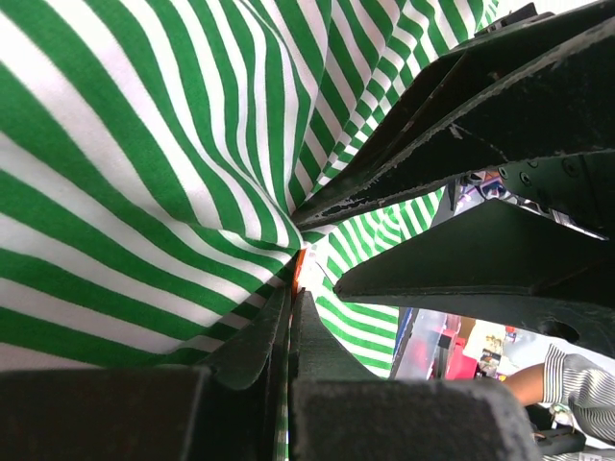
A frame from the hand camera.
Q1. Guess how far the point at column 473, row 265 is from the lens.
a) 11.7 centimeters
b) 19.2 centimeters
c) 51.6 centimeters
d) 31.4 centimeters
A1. a) 11.7 centimeters

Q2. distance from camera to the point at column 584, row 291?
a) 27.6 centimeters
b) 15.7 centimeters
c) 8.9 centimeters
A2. c) 8.9 centimeters

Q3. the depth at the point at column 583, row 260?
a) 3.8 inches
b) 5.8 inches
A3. a) 3.8 inches

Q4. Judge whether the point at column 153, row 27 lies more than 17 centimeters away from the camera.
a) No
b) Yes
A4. a) No

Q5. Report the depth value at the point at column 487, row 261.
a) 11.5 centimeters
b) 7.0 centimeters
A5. a) 11.5 centimeters

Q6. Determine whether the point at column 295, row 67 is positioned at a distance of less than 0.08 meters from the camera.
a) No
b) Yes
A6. a) No

